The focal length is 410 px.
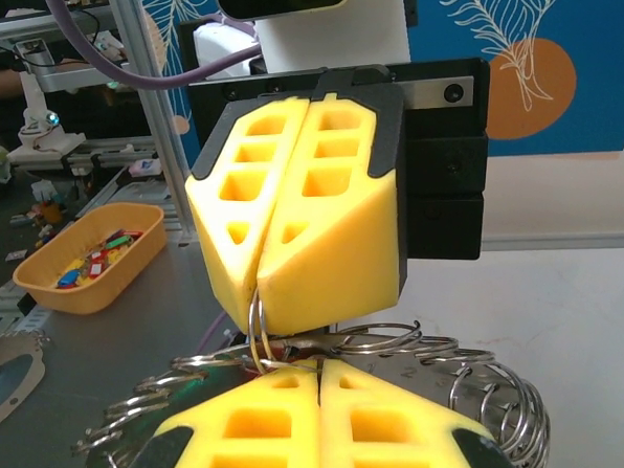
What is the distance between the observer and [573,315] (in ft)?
1.875

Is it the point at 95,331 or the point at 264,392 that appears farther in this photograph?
the point at 95,331

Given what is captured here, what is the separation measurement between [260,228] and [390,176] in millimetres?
29

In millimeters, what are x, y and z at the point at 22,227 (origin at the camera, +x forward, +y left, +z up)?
(2548, 1797, 39)

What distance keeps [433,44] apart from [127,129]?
1022 mm

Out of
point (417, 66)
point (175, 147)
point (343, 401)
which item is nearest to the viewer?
point (343, 401)

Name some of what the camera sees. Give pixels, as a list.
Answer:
- keyring (257,327)

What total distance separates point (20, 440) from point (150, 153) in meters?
0.791

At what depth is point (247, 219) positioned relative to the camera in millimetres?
85

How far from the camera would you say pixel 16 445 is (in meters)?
0.480

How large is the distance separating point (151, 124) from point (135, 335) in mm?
348

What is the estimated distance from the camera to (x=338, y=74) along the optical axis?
4.78 inches

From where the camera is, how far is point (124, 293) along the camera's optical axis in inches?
27.03

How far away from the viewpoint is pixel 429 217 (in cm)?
14.1

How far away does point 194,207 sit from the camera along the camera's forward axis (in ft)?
0.304

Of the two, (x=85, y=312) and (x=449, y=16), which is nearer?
(x=449, y=16)

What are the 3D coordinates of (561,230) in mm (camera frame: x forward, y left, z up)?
(795, -489, 6)

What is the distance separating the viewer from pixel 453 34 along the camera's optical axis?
60.4 centimetres
